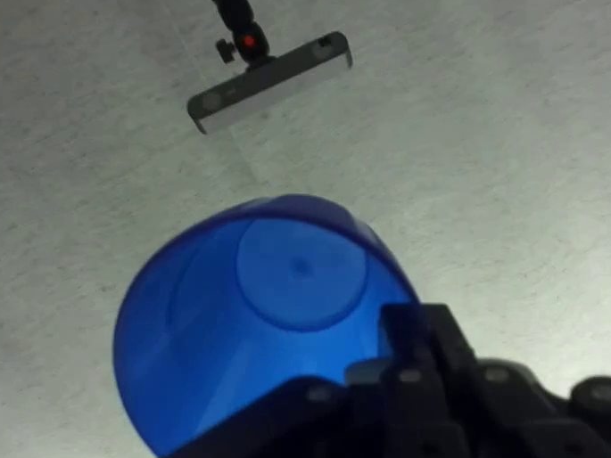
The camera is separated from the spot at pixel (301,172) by 113 cm.
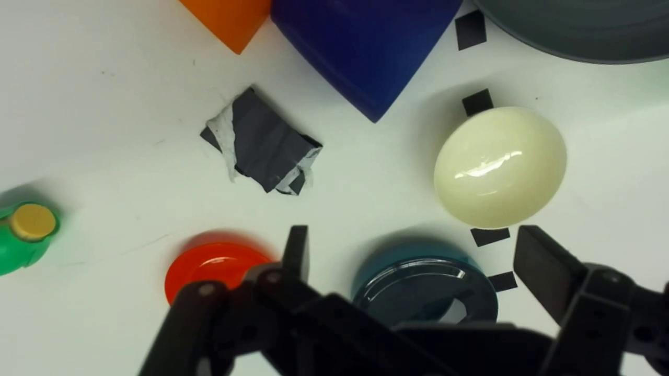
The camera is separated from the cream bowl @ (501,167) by 26 cm.
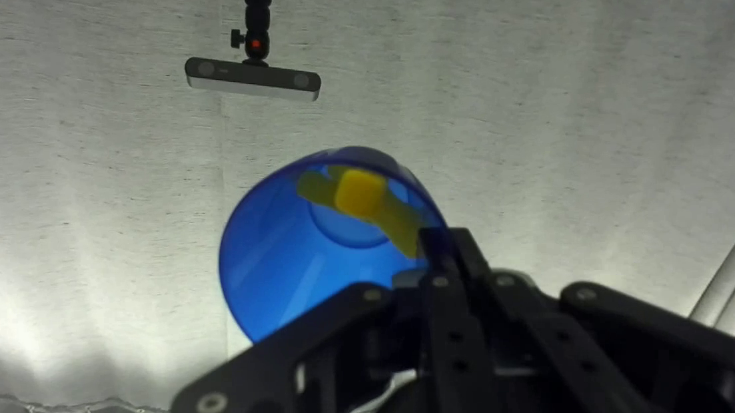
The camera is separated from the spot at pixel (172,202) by 117 cm.
